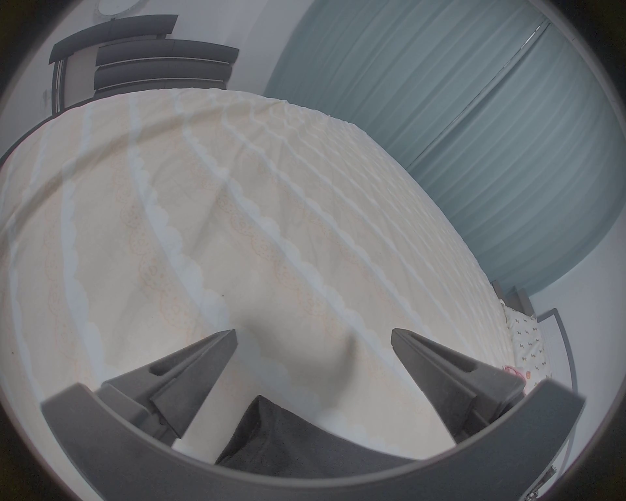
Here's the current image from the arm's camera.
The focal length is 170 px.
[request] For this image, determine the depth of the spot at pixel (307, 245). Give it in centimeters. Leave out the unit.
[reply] 16.7
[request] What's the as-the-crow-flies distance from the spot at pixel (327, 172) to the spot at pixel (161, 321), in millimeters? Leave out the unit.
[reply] 303
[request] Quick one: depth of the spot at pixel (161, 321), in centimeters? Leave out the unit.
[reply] 7.5
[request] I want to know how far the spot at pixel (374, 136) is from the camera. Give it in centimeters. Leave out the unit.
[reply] 115.5
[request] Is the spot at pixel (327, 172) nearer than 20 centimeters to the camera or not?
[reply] No.
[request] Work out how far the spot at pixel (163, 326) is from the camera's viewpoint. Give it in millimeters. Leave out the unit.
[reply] 75
